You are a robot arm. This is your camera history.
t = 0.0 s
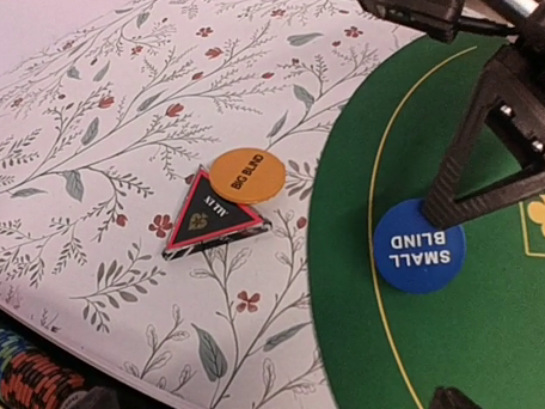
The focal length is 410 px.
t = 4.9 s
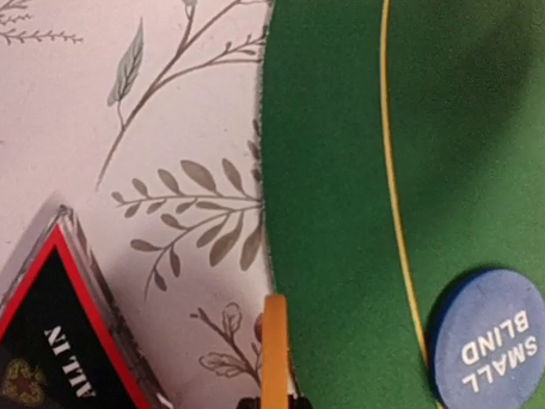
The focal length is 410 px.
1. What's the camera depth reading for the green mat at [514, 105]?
12 centimetres.
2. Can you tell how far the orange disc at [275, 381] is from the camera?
6 centimetres.
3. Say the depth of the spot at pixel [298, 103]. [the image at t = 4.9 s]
11 centimetres.
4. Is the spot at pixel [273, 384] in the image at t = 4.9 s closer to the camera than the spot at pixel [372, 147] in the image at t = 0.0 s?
Yep.
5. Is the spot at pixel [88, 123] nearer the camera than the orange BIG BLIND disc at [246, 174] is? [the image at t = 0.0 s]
Nope.
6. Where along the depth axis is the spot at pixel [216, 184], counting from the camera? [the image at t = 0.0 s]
25 centimetres.
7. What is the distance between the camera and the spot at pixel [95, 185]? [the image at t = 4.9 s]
10 centimetres.
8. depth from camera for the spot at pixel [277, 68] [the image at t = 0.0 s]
32 centimetres.
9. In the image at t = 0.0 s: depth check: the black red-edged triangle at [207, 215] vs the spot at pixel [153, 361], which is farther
The black red-edged triangle at [207, 215].
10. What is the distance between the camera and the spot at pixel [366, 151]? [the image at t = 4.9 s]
11 centimetres.
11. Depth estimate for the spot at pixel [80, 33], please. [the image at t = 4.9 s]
11 centimetres.
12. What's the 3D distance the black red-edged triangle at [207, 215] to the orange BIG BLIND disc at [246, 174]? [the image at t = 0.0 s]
4 centimetres.
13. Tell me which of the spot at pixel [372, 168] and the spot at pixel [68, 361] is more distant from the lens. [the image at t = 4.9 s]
The spot at pixel [372, 168].
